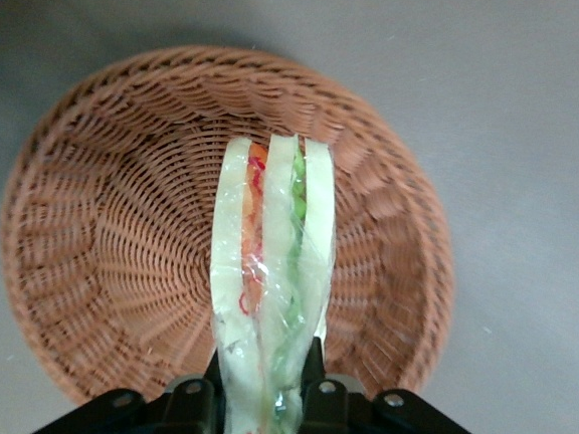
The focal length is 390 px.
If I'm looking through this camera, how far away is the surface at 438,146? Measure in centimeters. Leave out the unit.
26.3

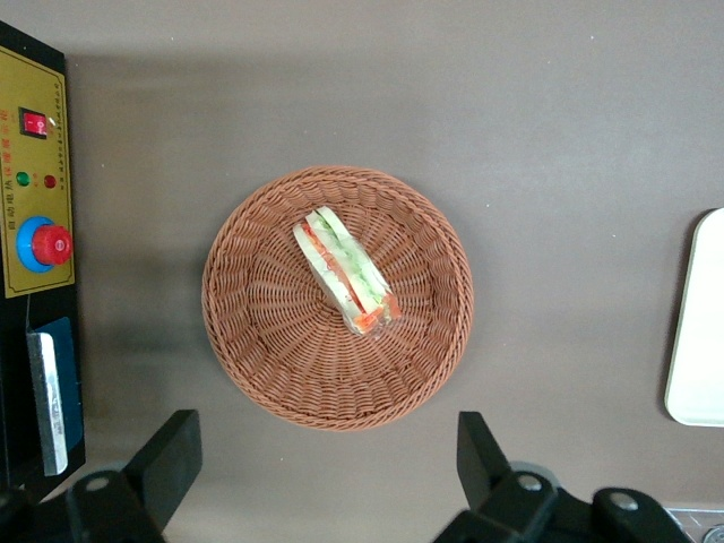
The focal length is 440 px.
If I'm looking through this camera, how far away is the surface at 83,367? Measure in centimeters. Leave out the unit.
55.5

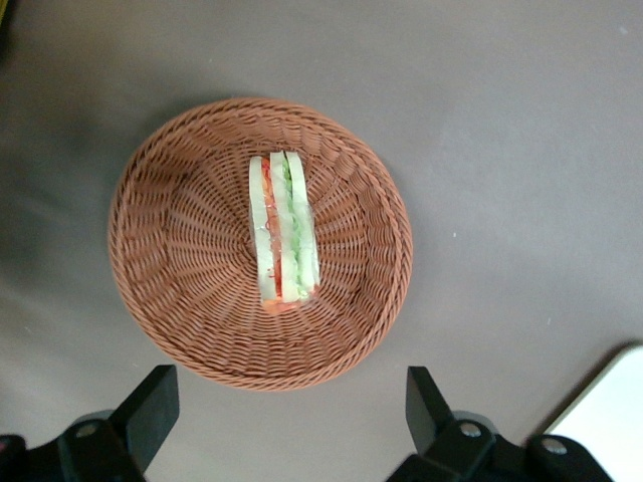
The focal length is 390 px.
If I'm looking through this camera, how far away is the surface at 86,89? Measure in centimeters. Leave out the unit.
39.0

